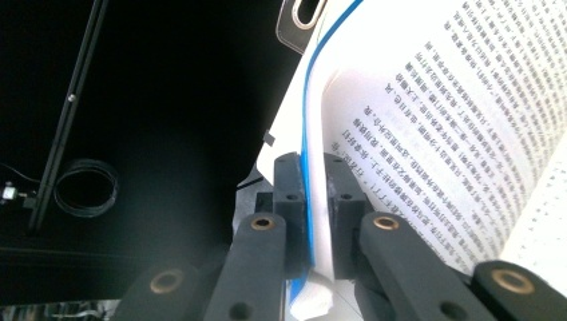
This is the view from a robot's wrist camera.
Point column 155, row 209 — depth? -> 1278 millimeters
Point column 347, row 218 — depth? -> 80 millimeters
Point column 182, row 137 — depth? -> 1222 millimeters
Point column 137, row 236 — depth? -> 1266 millimeters
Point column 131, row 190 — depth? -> 1191 millimeters
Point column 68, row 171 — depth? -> 1052 millimeters
